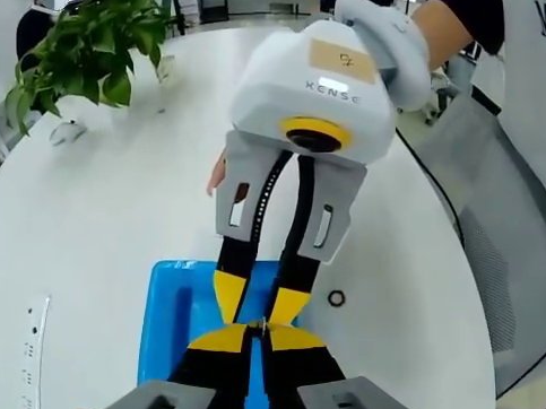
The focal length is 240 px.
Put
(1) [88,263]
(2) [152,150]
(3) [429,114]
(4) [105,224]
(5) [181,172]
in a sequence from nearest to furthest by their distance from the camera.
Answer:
(1) [88,263]
(4) [105,224]
(5) [181,172]
(2) [152,150]
(3) [429,114]

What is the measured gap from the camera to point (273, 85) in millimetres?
73

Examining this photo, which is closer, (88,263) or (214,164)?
(88,263)

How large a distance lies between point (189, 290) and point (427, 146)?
432 mm

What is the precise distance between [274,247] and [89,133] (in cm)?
52.2

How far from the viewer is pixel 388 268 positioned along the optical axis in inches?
9.54

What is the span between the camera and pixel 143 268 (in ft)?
0.766

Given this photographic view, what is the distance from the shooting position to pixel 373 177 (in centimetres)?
33.4

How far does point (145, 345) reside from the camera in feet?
0.456

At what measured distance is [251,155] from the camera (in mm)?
136

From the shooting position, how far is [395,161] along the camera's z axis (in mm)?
363

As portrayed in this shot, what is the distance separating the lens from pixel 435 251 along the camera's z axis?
0.255m

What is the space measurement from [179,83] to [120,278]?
0.562m

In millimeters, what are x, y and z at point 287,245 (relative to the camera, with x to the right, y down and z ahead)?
(9, 25, 143)

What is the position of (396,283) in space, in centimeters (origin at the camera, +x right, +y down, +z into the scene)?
(14.0, 8.5, 23.1)

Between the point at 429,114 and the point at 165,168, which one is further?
the point at 429,114

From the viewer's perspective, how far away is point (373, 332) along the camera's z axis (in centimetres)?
19.7

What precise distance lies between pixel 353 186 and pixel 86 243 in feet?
1.070

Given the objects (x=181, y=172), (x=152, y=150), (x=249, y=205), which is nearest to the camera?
(x=249, y=205)

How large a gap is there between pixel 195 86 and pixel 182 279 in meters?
0.527

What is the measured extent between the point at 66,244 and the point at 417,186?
53.9cm

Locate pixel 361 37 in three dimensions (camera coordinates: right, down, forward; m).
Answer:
(0.039, -0.070, 0.077)
